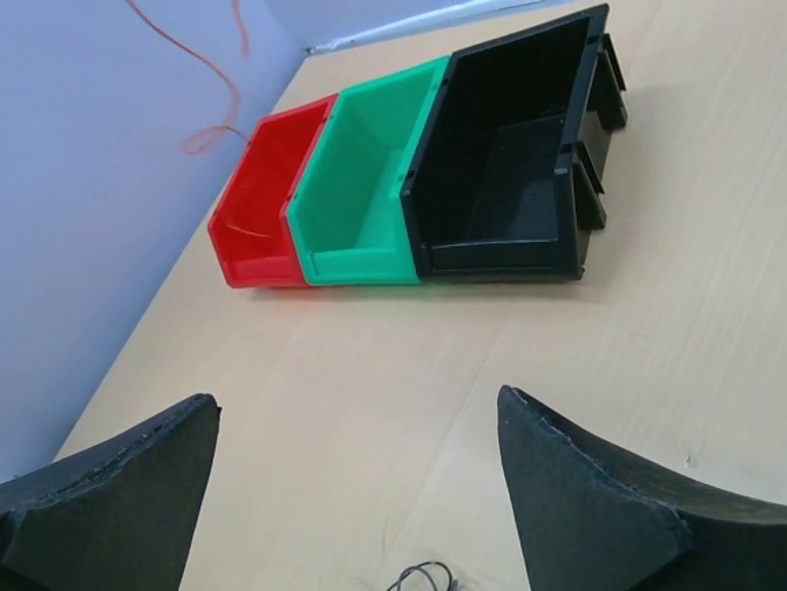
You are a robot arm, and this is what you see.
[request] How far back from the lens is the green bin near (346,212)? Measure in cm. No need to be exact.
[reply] 49 cm
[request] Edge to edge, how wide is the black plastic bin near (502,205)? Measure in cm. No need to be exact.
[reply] 13 cm
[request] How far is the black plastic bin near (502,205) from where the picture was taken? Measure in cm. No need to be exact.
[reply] 42 cm
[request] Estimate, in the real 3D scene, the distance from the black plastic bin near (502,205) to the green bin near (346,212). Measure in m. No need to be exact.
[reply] 0.14 m
